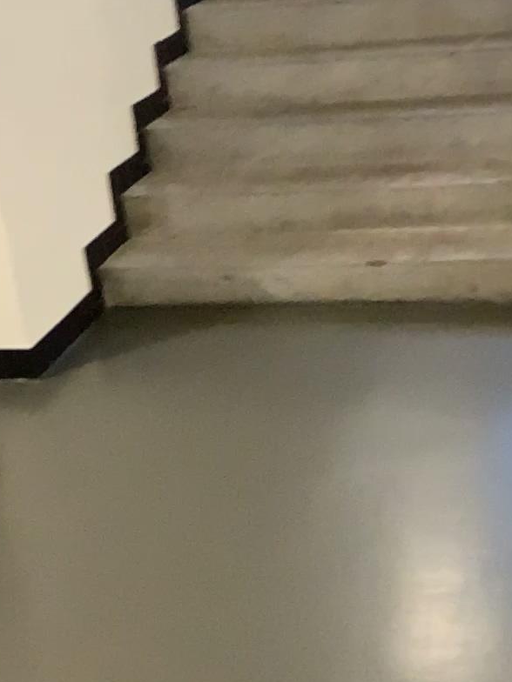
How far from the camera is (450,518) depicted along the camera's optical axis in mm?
2917

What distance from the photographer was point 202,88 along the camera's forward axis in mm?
5027

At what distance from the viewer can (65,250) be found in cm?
408

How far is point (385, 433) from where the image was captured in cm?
333

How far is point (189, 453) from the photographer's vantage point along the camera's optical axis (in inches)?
132

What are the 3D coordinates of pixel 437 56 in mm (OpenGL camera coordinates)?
(638, 1000, -4873)

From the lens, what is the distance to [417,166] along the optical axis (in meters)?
4.53

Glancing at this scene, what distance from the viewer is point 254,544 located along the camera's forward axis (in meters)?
2.91

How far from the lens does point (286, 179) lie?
4.60 metres

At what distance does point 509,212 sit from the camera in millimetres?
4290
